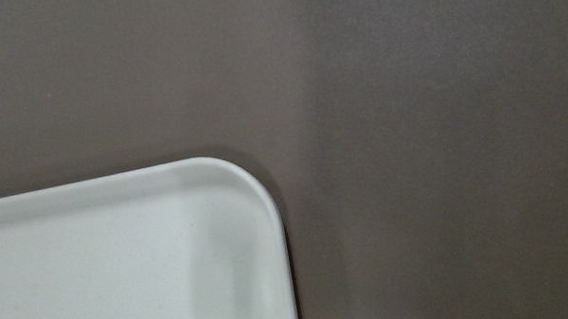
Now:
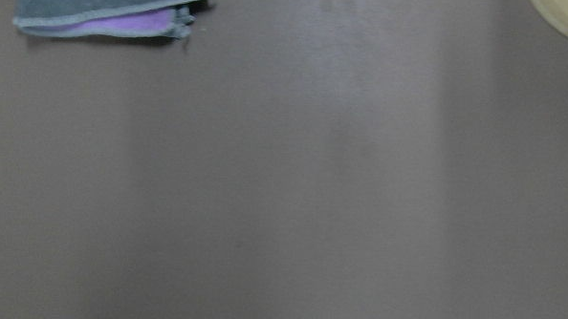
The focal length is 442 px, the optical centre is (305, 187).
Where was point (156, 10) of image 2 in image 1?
out of view
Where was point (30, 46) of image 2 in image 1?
out of view
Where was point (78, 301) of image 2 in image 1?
out of view
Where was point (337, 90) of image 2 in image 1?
out of view
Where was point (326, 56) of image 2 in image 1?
out of view
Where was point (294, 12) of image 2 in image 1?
out of view
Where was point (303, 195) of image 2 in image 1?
out of view
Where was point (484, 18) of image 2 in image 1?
out of view
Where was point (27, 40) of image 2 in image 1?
out of view
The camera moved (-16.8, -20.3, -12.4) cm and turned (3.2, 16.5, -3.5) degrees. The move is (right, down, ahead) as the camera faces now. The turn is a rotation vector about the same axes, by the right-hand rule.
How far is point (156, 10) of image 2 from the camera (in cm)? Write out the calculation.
In image 1: out of view, so can't triangulate
Estimated depth ~ 30.8 cm
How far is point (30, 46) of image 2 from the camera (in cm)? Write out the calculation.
In image 1: out of view, so can't triangulate
Estimated depth ~ 31.6 cm
